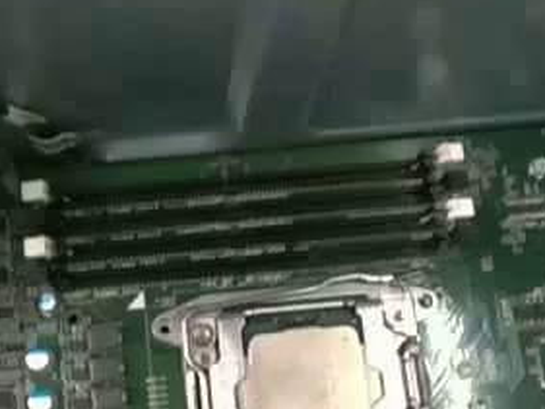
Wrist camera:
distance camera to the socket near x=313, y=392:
0.268 m.
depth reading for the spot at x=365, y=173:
0.296 m.
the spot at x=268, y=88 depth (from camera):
0.249 m.
